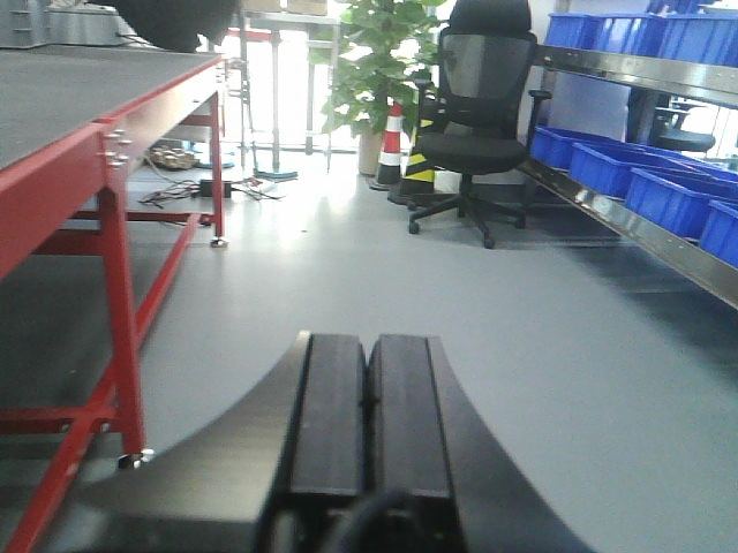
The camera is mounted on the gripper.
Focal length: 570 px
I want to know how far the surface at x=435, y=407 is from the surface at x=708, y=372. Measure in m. 2.01 m
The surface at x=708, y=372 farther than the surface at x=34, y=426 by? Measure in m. 0.54 m
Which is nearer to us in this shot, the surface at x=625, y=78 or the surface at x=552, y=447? the surface at x=552, y=447
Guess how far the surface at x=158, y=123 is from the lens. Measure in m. 1.28 m
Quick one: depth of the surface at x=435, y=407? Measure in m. 0.10 m
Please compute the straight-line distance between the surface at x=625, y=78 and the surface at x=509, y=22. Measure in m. 0.85 m
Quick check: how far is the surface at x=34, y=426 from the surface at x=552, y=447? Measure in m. 1.19 m
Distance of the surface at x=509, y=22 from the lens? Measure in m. 2.79 m
